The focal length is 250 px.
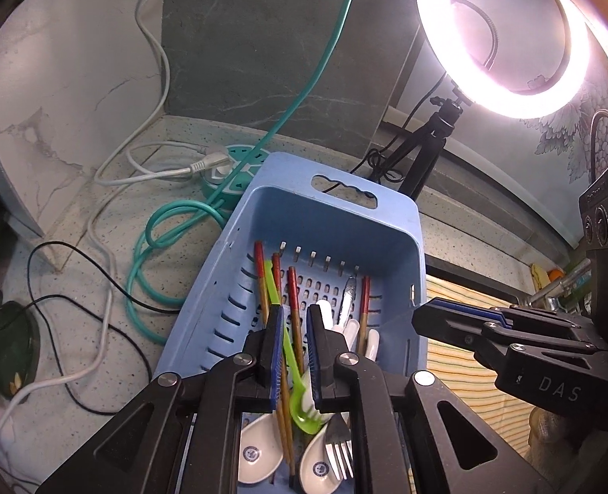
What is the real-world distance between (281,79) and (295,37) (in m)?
0.068

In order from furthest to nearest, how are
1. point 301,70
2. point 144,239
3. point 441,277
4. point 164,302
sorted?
point 441,277 → point 301,70 → point 144,239 → point 164,302

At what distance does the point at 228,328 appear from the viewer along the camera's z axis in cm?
21.0

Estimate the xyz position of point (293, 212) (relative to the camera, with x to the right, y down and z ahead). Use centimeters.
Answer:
(-1.1, -3.4, 24.3)

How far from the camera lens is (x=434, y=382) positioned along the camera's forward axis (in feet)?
0.206

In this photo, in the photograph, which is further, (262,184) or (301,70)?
(301,70)

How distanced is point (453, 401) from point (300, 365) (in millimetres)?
161

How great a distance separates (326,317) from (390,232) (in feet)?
0.348

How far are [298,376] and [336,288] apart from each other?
0.363 ft

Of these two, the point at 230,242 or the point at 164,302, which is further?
the point at 164,302

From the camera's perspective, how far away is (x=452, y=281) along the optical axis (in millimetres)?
325

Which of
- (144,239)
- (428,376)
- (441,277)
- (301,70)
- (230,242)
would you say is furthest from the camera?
(441,277)

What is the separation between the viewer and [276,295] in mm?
230

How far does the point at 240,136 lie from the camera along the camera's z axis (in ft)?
1.161

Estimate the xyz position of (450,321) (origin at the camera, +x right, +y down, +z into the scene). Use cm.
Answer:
(7.7, 3.9, 10.7)

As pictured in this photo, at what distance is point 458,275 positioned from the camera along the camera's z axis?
1.102 ft

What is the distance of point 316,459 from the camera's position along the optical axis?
0.481 feet

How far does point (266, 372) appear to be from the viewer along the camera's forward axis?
74mm

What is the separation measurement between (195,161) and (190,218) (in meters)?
0.141

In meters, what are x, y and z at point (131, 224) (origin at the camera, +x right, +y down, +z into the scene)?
(-0.222, -0.030, 0.260)

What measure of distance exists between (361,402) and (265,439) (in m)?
0.152

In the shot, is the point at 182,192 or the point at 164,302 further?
the point at 182,192

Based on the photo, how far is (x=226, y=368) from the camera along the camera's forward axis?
0.239 ft
